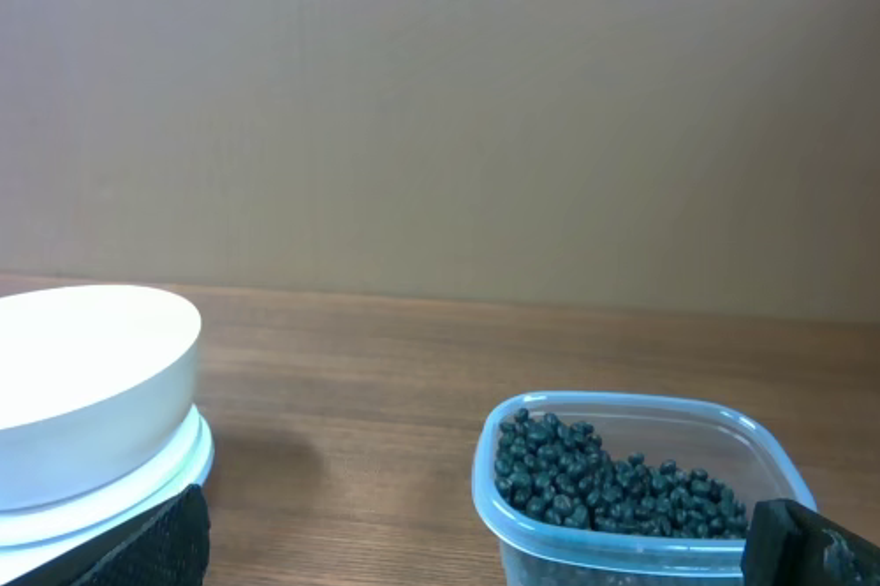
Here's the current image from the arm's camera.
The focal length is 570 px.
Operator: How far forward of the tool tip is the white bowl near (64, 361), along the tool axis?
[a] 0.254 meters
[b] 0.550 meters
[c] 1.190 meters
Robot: a
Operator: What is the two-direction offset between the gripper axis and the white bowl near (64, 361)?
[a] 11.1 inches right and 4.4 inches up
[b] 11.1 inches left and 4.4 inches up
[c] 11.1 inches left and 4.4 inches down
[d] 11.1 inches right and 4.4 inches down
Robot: c
